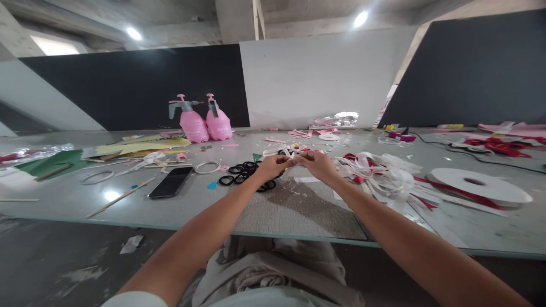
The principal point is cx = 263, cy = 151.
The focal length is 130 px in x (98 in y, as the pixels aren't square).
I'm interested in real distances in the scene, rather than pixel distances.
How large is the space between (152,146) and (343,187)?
3.062 feet

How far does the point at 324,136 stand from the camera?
810mm

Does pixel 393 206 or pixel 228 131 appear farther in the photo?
pixel 228 131

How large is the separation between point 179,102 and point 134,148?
1.403 feet

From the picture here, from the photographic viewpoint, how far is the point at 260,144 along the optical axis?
73.2cm

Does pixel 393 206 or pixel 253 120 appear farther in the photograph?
pixel 253 120

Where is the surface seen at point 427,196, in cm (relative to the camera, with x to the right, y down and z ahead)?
(41.0, 14.8, 33.7)

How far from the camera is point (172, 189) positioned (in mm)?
410

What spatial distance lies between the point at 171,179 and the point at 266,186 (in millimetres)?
316

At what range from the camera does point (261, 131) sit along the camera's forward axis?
0.98 metres

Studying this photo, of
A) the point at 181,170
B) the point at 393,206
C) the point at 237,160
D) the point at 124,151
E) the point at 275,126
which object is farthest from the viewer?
the point at 275,126

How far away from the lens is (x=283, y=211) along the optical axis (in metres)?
0.32

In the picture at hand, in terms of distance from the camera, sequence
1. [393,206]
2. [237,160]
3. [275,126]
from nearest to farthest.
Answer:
[393,206], [237,160], [275,126]

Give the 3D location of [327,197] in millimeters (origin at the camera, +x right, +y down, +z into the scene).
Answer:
(167, 158, 352)

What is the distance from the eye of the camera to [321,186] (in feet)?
1.31

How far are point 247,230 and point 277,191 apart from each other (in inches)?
5.61

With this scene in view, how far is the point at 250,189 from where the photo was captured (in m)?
0.31

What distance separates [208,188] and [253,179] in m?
0.18

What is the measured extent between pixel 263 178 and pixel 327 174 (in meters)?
0.15

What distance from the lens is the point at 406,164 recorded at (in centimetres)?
43.2

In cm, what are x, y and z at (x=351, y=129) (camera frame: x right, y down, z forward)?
(61.9, -21.3, 94.7)

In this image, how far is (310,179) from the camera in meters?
0.44
